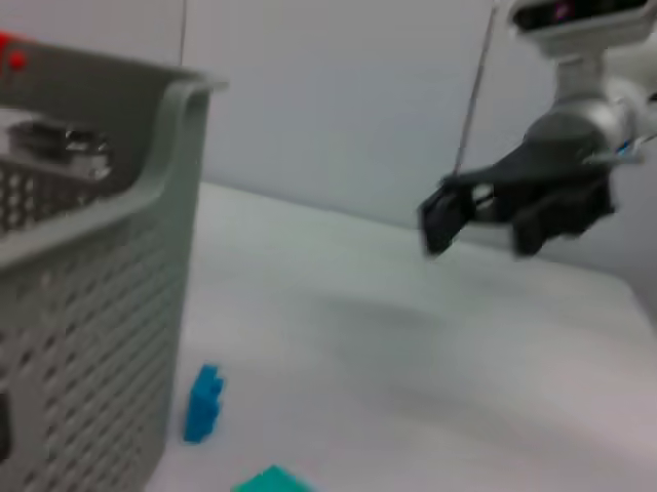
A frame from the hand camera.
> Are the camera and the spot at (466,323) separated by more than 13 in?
Yes
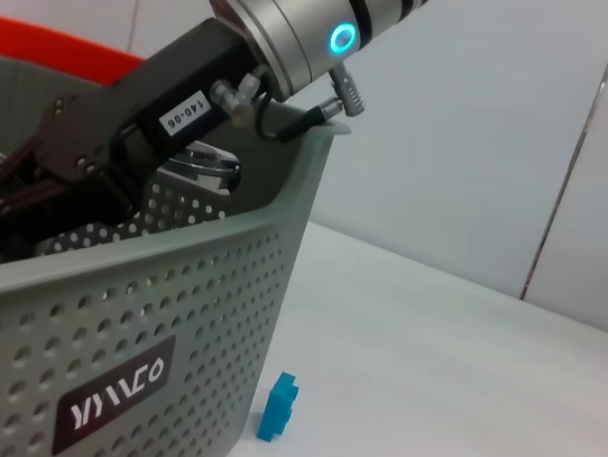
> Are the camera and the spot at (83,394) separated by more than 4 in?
Yes
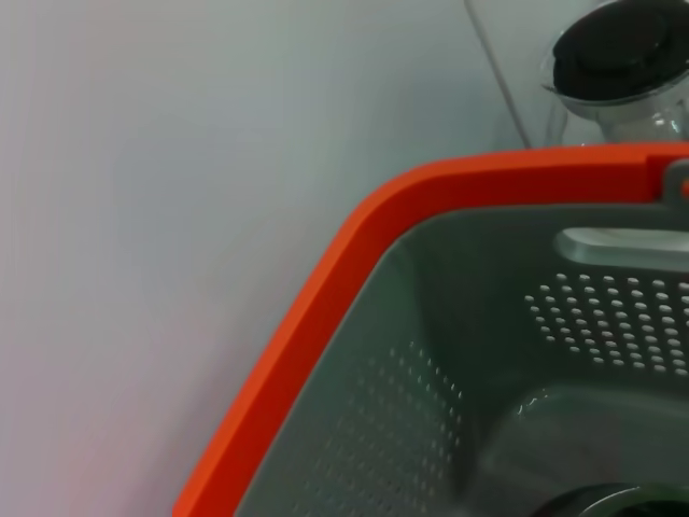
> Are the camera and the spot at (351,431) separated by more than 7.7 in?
Yes
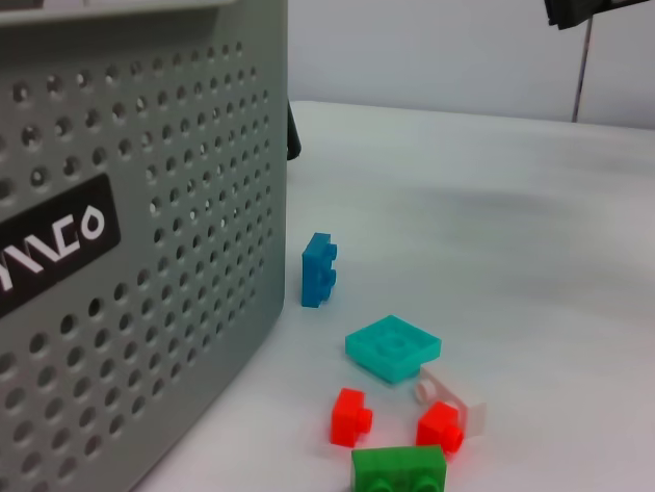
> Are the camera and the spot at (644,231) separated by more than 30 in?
No
